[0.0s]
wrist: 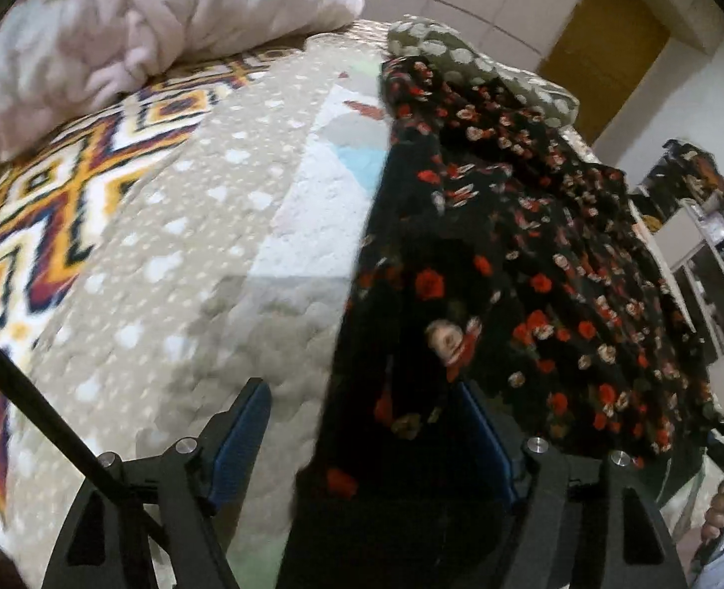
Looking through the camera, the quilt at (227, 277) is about 13.4 cm away.
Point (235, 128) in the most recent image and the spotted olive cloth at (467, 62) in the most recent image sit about 43.2 cm from each other.
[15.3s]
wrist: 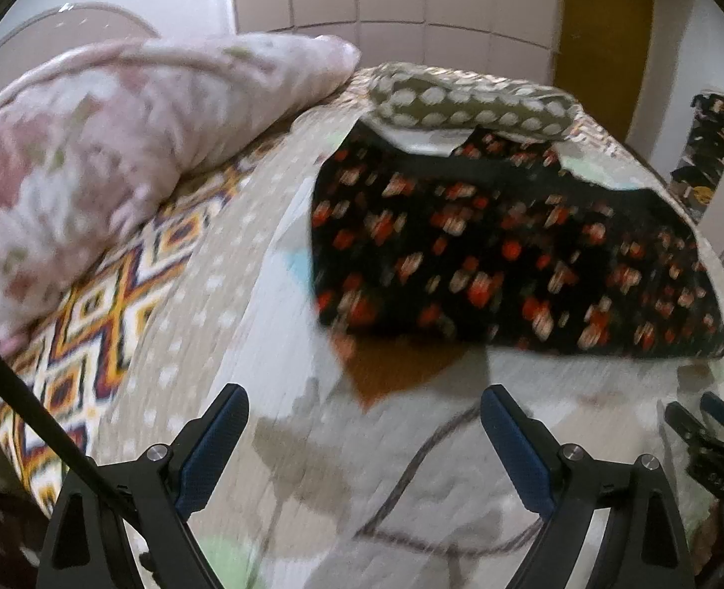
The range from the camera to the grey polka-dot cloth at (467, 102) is 44.1 cm.
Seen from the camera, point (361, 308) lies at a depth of 18.3 cm.
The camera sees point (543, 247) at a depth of 19.6 cm.
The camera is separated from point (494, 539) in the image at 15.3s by 12.3 cm.
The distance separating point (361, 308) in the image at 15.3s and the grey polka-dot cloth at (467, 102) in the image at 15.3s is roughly 47.1 cm.
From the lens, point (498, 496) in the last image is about 14.2 cm away.
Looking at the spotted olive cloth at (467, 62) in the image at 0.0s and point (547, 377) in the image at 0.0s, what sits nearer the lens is point (547, 377) in the image at 0.0s.
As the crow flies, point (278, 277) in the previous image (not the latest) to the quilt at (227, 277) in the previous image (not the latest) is 2.4 cm.
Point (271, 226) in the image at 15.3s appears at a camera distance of 30.8 cm.
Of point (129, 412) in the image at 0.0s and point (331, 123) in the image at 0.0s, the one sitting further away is point (331, 123) in the image at 0.0s.
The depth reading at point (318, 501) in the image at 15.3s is 14.7 cm.
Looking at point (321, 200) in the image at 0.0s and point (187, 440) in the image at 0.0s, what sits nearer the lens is point (187, 440) in the image at 0.0s.
